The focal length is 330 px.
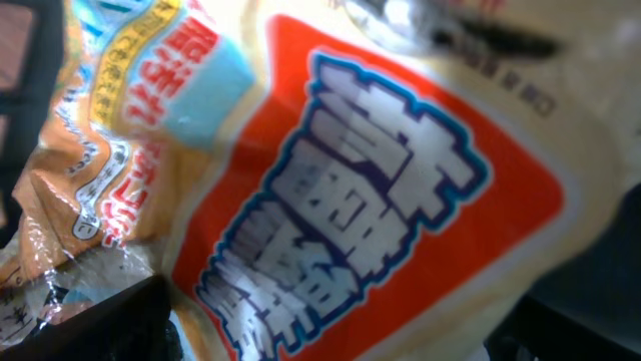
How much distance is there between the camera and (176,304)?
9.6 cm

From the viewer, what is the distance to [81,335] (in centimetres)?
6.4

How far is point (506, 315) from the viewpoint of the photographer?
0.258 feet

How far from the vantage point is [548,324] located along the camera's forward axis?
2.63 inches

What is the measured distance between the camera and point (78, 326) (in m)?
0.065

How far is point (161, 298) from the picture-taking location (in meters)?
0.092

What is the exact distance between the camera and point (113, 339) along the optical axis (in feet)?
0.238

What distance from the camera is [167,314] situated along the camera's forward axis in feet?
0.312
